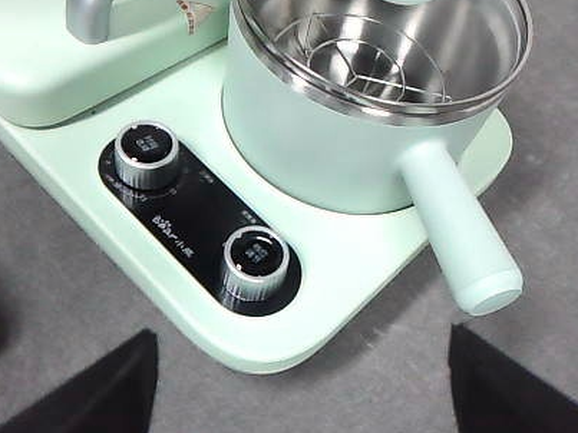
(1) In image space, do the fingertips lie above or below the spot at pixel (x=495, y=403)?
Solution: above
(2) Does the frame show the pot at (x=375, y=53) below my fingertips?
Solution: no
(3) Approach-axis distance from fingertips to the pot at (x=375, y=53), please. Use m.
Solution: 0.296 m
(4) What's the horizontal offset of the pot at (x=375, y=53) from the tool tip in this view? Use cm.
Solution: 4.4 cm to the right
